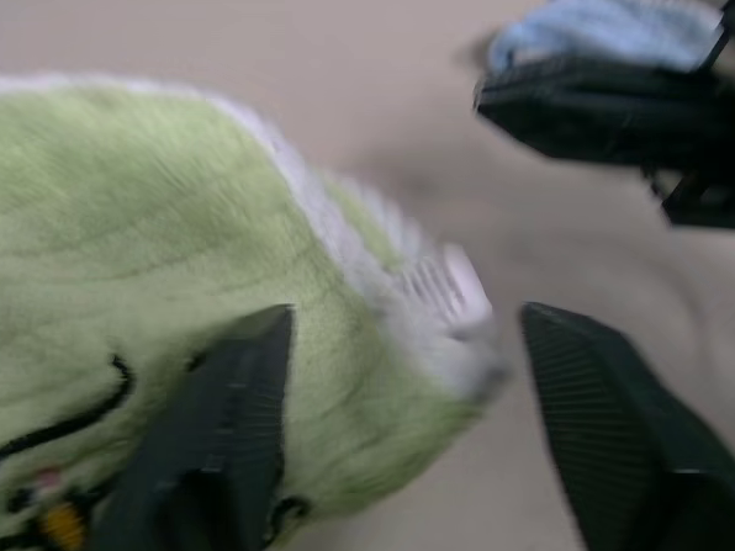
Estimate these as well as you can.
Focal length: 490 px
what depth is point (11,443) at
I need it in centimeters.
~7.8 cm
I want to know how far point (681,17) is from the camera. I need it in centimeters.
~34.9 cm
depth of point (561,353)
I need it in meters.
~0.087 m
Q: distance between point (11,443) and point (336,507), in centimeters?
~6.3 cm
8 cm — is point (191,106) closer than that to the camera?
no
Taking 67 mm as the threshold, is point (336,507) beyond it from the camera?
yes
